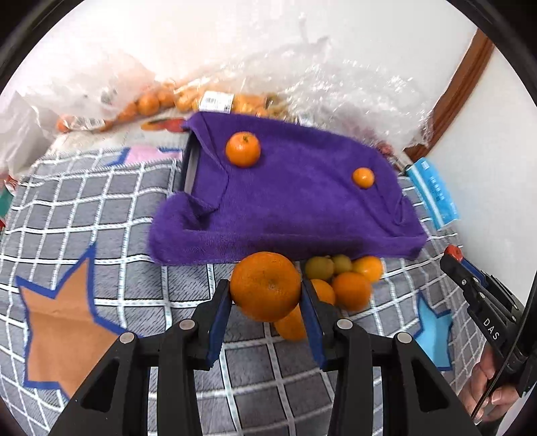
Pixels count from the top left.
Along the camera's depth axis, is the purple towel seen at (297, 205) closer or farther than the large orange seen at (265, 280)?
Farther.
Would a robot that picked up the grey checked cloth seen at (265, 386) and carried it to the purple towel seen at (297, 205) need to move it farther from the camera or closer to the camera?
Farther.
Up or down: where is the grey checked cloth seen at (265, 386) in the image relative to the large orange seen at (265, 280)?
Down.
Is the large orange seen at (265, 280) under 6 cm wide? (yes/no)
Yes.
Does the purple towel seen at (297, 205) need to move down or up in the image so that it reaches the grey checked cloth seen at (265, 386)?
Down.
